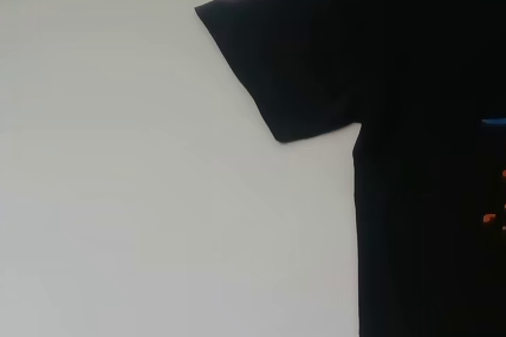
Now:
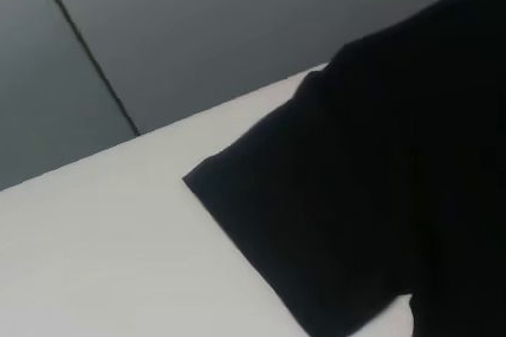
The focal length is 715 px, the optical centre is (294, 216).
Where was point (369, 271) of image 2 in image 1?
[333, 101]
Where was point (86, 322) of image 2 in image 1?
[78, 85]
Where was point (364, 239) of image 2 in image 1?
[336, 79]
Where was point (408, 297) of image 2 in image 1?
[358, 125]
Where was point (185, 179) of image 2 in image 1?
[197, 8]
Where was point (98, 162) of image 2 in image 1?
out of view
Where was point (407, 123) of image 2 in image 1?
[396, 13]
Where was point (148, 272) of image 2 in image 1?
[143, 64]
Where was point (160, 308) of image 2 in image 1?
[145, 89]
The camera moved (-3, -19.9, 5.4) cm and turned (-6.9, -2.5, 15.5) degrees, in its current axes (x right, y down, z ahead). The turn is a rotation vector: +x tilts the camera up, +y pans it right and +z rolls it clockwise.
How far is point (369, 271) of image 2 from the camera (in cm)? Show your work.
Match in image 1: (333, 101)
Lens distortion: small
Corrected for the turn = (333, 101) rotated by (6.9, 2.5, -15.5) degrees = (321, 0)
Shift in y = 0 - 271 = -271 px
Pixels from centre = 0 - 216 = -216 px
Depth = (focal length * move down - pixels from centre * move ahead) / shift = (715 * (-19.9) - (-216) * 5.4) / (-271) = (-14228.5 - (-1166.4)) / (-271) = -13062.1 / (-271) = 48.2 cm
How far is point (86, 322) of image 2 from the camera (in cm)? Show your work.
Match in image 1: (78, 85)
Lens distortion: small
Corrected for the turn = (78, 85) rotated by (6.9, 2.5, -15.5) degrees = (67, 57)
Shift in y = 57 - 322 = -265 px
Pixels from centre = 57 - 216 = -159 px
Depth = (focal length * move down - pixels from centre * move ahead) / shift = (715 * (-19.9) - (-159) * 5.4) / (-265) = (-14228.5 - (-858.6)) / (-265) = -13369.9 / (-265) = 50.5 cm
